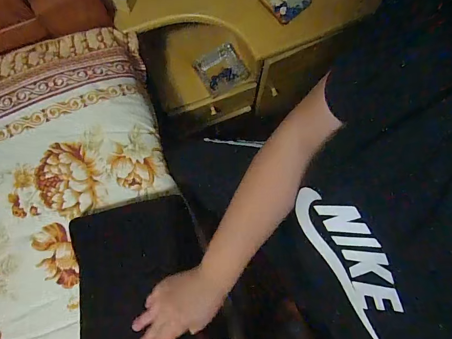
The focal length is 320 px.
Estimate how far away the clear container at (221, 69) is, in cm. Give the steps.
Opposite edges: (201, 81), (240, 57)
True size ≈ 11.2 cm
Size in pixels = √((240 − 201)² + (81 − 57)²) = 46 px
Depth = focal length × true size ÷ size in pixels = 320 × 11.2 ÷ 46 = 77.9 cm
